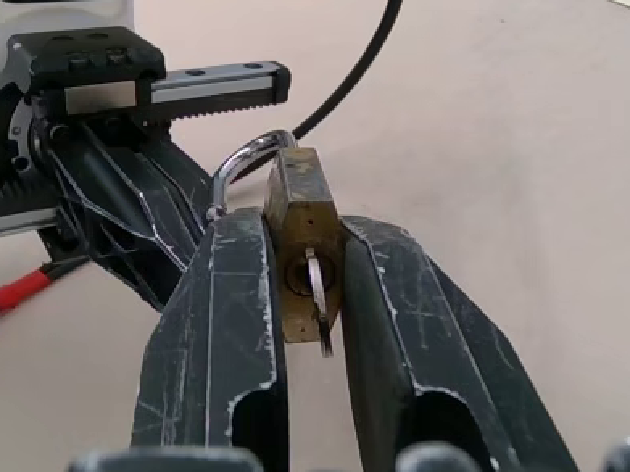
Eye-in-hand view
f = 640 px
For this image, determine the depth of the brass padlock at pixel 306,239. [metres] 0.09 m
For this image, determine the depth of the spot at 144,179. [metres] 0.15 m
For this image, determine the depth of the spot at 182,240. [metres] 0.13 m
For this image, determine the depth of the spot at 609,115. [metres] 0.28 m
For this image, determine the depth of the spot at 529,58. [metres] 0.33 m
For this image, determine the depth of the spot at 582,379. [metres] 0.21 m
